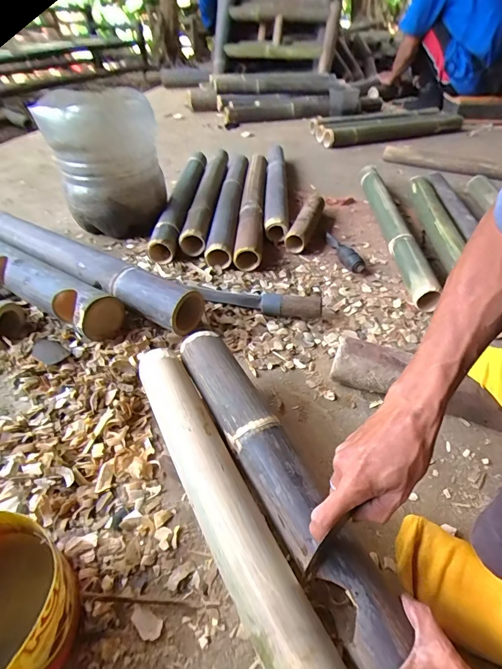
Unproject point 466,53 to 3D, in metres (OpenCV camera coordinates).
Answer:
(0.744, -0.969, 1.276)

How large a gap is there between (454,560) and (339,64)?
6.543 feet

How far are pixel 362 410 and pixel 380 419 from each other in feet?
0.699

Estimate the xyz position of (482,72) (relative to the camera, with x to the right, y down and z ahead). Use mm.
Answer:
(806, -916, 1291)

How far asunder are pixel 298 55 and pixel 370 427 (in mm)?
1867

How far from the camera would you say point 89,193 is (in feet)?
2.670

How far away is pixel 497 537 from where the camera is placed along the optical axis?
218 mm

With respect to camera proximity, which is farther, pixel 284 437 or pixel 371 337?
pixel 371 337

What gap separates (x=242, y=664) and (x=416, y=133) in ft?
5.210

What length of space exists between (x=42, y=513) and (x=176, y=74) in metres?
2.422

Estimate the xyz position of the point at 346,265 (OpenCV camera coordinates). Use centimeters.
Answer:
(19.5, -14.1, 75.9)

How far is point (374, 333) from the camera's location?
647 millimetres

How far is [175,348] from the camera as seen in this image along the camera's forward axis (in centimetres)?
59.9

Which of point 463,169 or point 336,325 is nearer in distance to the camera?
point 336,325

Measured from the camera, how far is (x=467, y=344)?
31.6 cm

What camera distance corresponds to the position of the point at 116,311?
1.978 feet

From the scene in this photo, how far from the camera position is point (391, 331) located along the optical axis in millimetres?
649

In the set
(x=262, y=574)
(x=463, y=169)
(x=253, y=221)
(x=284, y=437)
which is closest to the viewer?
(x=262, y=574)

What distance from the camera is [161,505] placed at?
435 millimetres

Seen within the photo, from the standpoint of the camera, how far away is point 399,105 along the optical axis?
1.603 meters

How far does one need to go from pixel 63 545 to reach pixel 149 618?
121 mm

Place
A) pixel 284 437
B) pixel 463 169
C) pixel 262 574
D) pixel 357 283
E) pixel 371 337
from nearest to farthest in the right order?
pixel 262 574 → pixel 284 437 → pixel 371 337 → pixel 357 283 → pixel 463 169
